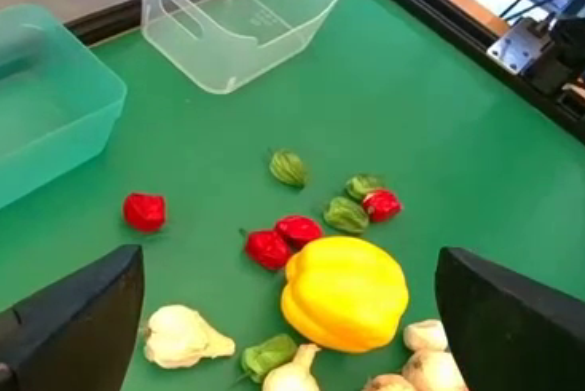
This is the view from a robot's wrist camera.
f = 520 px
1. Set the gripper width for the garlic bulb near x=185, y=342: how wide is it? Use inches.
1.4 inches.
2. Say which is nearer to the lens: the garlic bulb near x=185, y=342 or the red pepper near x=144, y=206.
The garlic bulb.
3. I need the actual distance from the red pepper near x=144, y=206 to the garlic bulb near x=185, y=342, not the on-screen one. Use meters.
0.108 meters.
